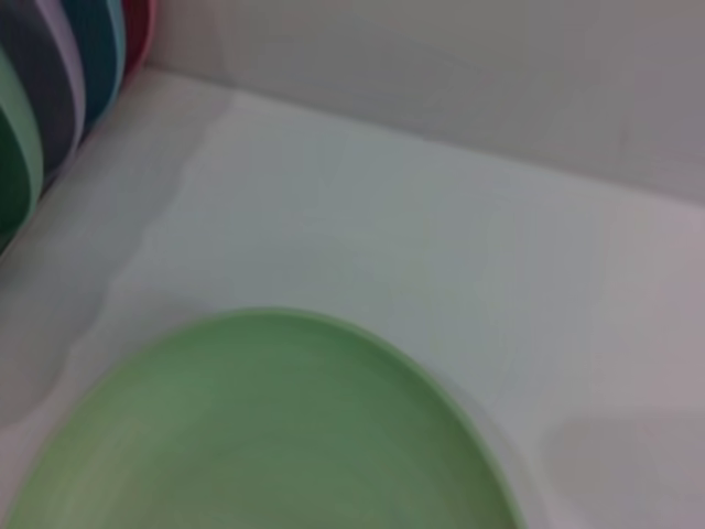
- So how far away from us is pixel x=162, y=278 in this picture? Measure in centimeters.
- 33.7 centimetres
- Pixel x=398, y=72 vs pixel x=542, y=464: is the first one farther from the camera? True or false?
- true
- Camera distance of pixel x=382, y=116? Measure in centimeters.
- 38.9 centimetres
- Estimate depth: pixel x=534, y=272. Measure in centimeters.
- 33.4 centimetres
- For my depth test, please say which of pixel x=8, y=208 and pixel x=414, y=55 is the farther object.
- pixel x=414, y=55
- What's the as-the-crow-flies distance from pixel x=162, y=278 to pixel x=382, y=116? Measure in centimeters.
- 15.5 centimetres
